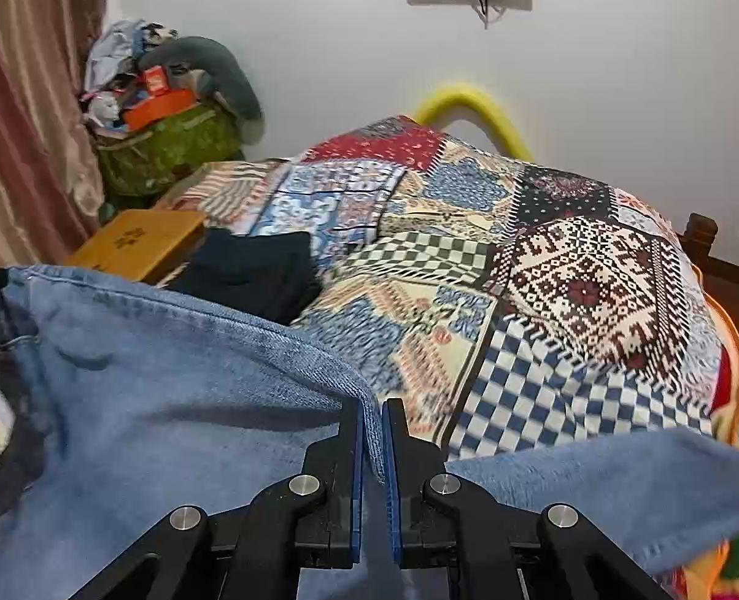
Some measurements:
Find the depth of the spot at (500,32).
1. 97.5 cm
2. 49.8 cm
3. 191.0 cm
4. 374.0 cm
1. 97.5 cm

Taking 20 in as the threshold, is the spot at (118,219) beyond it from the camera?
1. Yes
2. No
1. Yes

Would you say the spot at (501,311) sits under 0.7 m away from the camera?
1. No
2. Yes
2. Yes

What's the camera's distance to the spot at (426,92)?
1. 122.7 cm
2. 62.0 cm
1. 122.7 cm

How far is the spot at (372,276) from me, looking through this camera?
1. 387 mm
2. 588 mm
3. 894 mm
1. 387 mm

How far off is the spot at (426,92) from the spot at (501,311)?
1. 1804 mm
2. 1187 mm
2. 1187 mm

